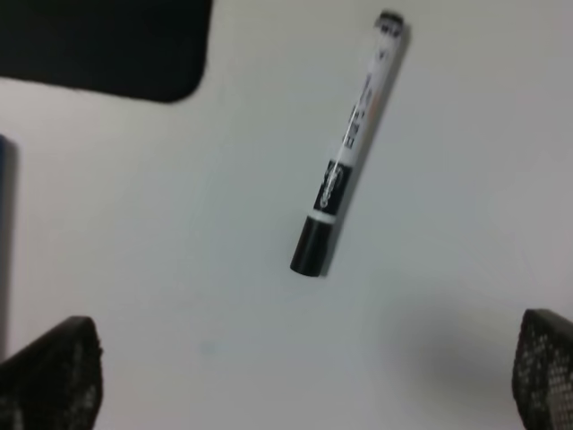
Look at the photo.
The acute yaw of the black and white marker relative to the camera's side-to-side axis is 71 deg.
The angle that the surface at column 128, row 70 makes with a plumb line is 87 deg.
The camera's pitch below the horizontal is 83 deg.
